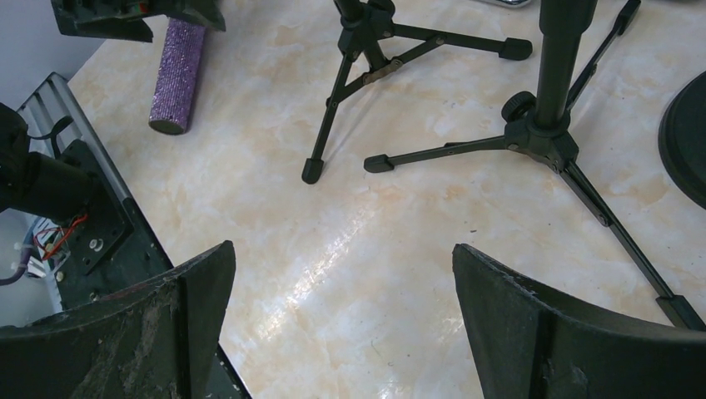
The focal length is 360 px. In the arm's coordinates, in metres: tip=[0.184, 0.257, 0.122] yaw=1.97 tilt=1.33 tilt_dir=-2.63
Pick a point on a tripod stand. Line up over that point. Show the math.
Tripod stand: at (366, 18)
Where the gripper would land: (408, 297)
Error right in the image: about 0.001 m
Error up in the image: about 0.180 m
Image right, in the arm's axes = (cos(yaw), sin(yaw)) = (cos(1.97), sin(1.97)) = (-0.389, 0.921)
Image up, in the arm's axes = (-sin(yaw), cos(yaw)) = (-0.921, -0.389)
Move = error right * image right + error up * image up = 0.001 * (-0.389, 0.921) + 0.180 * (-0.921, -0.389) = (-0.166, -0.069) m
Goal = tip + move = (0.184, 0.257) + (-0.166, -0.069) = (0.018, 0.188) m
Length of the move = sqrt((-0.166)^2 + (-0.069)^2) = 0.180 m
Lined up before moving (within 0.02 m)? 0.180 >= 0.02, so no
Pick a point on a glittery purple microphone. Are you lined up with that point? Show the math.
Glittery purple microphone: at (172, 99)
Where the gripper would land: (408, 297)
Error right in the image: about -0.230 m
Error up in the image: about 0.213 m
Image right, in the arm's axes = (cos(yaw), sin(yaw)) = (cos(1.97), sin(1.97)) = (-0.389, 0.921)
Image up, in the arm's axes = (-sin(yaw), cos(yaw)) = (-0.921, -0.389)
Move = error right * image right + error up * image up = -0.230 * (-0.389, 0.921) + 0.213 * (-0.921, -0.389) = (-0.107, -0.295) m
Goal = tip + move = (0.184, 0.257) + (-0.107, -0.295) = (0.077, -0.038) m
Length of the move = sqrt((-0.107)^2 + (-0.295)^2) = 0.314 m
Lined up (within 0.02 m)? 0.314 >= 0.02, so no
